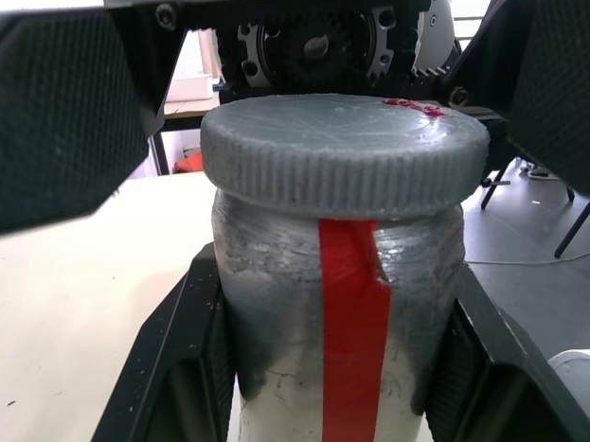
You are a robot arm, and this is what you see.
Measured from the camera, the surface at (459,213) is 62 millimetres away.
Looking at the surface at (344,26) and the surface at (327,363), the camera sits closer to the surface at (327,363).
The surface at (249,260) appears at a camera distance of 60 millimetres.
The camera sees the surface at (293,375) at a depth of 64 millimetres.
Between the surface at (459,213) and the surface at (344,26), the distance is 56 millimetres.
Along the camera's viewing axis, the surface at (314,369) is 63 millimetres out.
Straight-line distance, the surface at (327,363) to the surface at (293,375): 7 millimetres.
